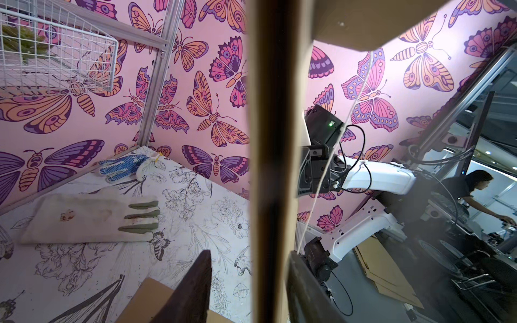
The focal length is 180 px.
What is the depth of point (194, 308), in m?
0.07
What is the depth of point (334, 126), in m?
0.33
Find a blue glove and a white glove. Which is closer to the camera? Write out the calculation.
Blue glove: pixel (119, 168), depth ~ 61.1 cm
White glove: pixel (105, 217), depth ~ 46.8 cm
Comparison: 46.8 < 61.1
Answer: white glove
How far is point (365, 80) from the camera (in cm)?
63.8
